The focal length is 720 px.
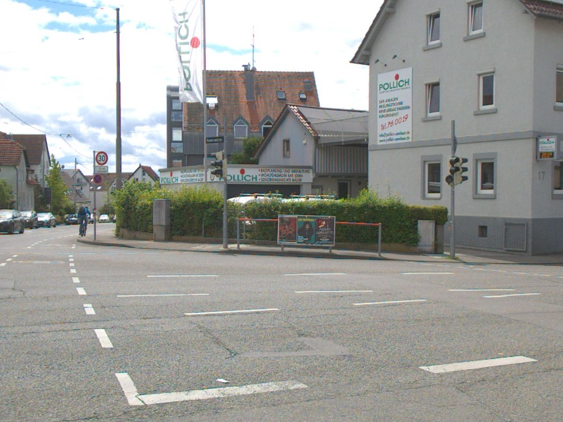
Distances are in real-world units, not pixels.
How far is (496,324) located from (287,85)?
57580 millimetres

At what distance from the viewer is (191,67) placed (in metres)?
34.6

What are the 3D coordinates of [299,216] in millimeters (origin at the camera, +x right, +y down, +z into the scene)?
(571, 172, 23313)

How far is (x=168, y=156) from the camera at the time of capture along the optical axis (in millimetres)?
64748

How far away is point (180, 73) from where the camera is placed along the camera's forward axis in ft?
112

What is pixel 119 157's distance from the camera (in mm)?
36643

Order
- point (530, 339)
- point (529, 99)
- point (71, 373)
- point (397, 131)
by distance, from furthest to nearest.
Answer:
point (397, 131) → point (529, 99) → point (530, 339) → point (71, 373)

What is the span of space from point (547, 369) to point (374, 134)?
26.4 meters

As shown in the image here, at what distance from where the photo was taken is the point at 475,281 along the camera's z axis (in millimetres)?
15133

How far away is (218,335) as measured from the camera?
808 cm

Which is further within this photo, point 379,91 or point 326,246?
point 379,91

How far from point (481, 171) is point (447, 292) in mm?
16548

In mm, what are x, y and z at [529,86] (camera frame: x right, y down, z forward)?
(8918, -4265, 26157)

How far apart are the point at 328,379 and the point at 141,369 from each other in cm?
172

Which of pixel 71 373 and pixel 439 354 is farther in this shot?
pixel 439 354

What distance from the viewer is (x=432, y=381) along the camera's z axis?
6.74m

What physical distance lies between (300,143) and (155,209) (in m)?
12.0

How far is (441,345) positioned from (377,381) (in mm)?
1905

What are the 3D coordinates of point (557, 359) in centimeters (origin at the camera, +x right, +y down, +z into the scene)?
(301, 155, 792)

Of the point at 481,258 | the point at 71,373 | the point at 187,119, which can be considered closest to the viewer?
the point at 71,373

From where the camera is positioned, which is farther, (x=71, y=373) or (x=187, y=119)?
(x=187, y=119)

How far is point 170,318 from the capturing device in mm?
9058

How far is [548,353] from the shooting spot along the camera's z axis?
819cm
